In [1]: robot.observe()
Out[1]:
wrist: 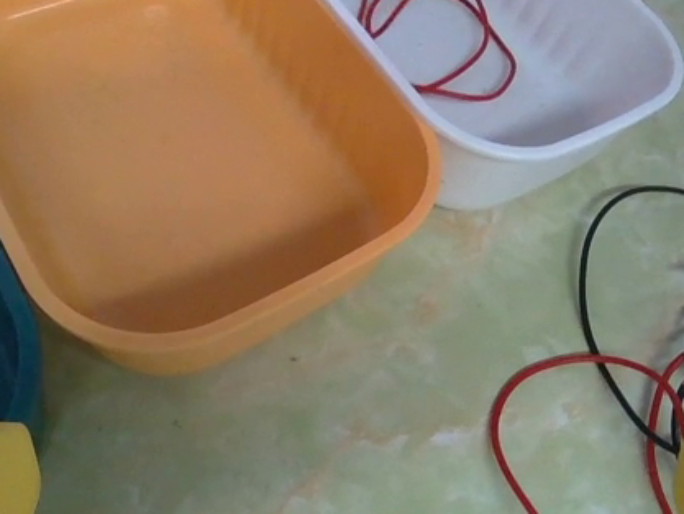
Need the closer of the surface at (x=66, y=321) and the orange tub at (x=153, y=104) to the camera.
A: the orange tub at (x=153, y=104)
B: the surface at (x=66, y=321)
B
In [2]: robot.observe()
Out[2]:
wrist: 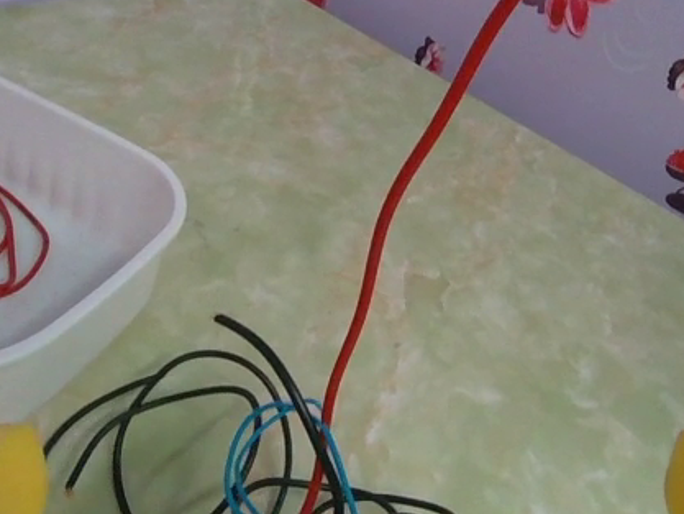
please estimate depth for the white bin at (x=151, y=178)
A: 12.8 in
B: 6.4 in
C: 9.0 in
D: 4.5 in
A
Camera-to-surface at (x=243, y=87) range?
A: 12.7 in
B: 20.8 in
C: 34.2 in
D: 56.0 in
B
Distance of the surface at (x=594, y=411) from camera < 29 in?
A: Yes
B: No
A
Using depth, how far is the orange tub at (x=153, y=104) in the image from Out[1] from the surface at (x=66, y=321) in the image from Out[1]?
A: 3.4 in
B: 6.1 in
B
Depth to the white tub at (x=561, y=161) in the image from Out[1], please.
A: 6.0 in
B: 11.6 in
B
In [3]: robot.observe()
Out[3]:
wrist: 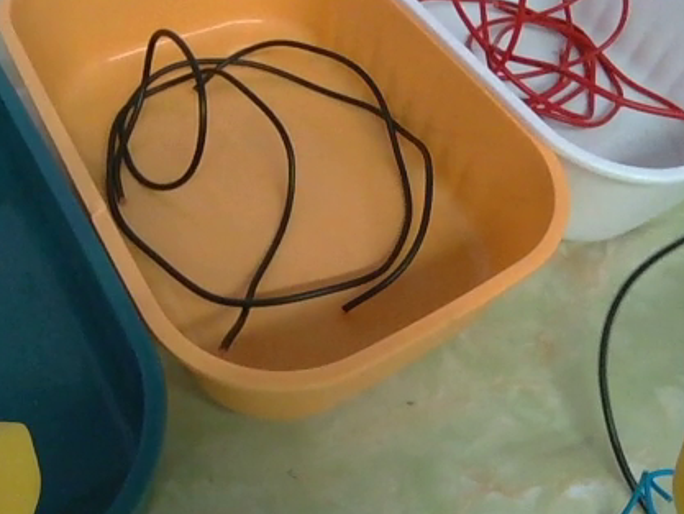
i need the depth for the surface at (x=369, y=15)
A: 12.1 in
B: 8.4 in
A
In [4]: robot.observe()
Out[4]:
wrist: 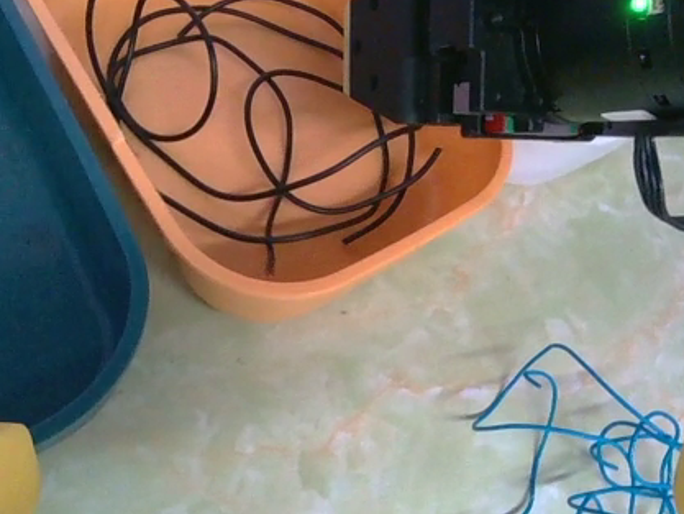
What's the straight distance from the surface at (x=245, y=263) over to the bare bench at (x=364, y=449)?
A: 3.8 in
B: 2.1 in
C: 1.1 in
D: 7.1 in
A
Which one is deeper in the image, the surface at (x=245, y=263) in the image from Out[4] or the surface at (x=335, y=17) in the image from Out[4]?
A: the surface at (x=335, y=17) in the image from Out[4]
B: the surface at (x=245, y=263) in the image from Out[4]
A
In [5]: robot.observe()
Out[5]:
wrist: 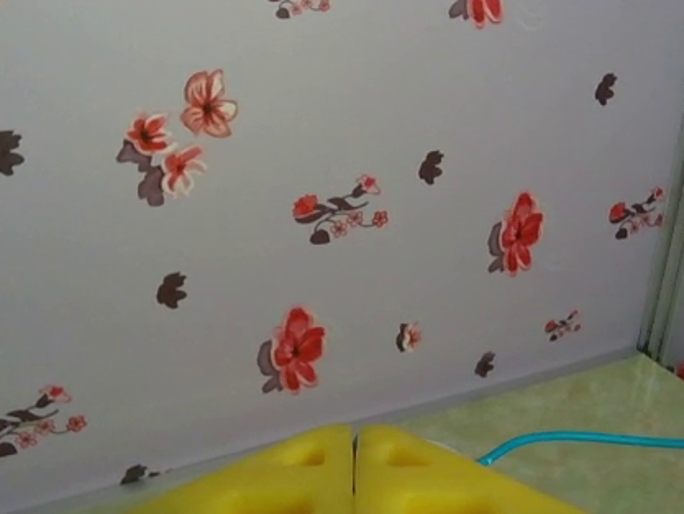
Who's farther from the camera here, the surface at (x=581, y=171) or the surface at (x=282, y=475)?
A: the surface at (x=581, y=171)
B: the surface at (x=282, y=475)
A
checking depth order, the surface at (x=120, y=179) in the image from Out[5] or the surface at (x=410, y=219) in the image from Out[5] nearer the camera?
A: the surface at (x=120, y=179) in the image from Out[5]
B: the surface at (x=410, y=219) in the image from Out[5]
A
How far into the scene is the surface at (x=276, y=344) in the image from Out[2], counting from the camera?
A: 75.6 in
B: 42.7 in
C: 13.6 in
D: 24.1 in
C
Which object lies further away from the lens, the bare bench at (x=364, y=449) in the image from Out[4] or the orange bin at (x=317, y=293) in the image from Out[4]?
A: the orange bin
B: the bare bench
B
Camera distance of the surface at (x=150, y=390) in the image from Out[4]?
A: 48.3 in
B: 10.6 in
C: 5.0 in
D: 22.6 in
B
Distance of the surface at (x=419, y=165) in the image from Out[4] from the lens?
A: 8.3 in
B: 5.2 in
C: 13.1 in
C
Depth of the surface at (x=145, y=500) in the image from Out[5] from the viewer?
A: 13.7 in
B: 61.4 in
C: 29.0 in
C
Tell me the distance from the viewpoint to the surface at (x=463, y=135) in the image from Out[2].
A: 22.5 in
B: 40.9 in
A
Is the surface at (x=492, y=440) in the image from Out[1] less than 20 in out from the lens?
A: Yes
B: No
A
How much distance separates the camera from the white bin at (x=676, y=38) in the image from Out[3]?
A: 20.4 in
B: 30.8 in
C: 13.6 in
C
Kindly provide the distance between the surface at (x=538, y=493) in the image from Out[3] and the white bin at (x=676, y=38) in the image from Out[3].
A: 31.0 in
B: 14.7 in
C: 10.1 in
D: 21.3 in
C
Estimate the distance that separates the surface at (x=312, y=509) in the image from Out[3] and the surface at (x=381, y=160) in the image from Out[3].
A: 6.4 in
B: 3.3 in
A
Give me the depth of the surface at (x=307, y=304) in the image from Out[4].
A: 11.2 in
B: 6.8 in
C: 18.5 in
A
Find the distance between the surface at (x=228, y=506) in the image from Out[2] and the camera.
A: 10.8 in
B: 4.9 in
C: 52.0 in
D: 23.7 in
A
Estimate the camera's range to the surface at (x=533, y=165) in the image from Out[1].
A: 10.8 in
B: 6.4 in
A
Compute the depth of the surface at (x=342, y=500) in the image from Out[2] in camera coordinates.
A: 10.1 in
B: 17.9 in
A
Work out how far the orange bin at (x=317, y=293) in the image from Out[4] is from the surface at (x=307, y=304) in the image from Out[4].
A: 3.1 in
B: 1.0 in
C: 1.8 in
C
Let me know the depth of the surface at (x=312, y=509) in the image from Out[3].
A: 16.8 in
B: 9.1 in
B
